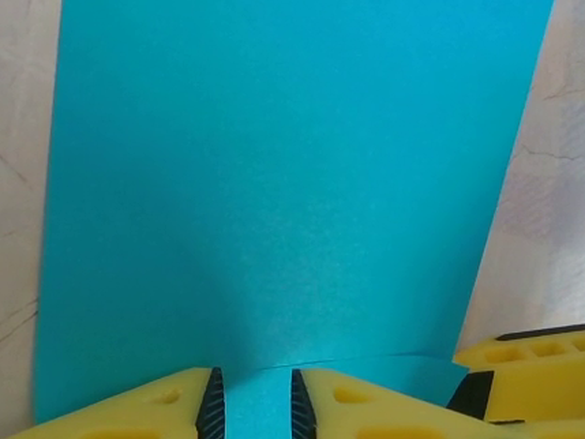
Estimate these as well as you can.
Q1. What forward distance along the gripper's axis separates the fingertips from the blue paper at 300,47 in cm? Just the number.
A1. 2.5

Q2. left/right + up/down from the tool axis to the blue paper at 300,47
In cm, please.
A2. 0.8 to the right and 5.5 up

